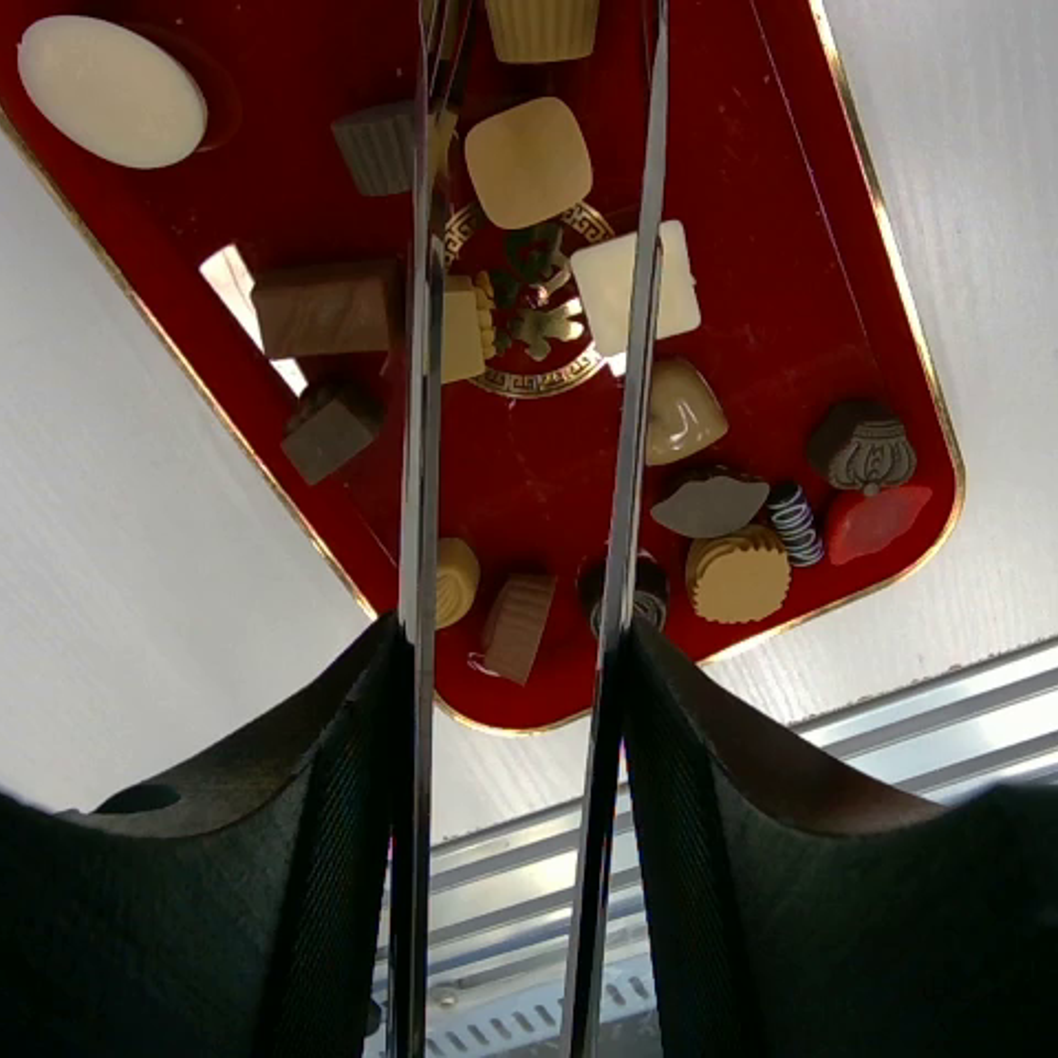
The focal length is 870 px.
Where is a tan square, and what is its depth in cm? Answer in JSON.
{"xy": [525, 155], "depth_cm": 19.9}
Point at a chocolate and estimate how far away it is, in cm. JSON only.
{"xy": [336, 424], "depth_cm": 22.2}
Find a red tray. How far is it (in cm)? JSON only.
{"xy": [805, 307], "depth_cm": 23.0}
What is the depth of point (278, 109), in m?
0.202
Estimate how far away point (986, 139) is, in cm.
21.3
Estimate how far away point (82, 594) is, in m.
0.268
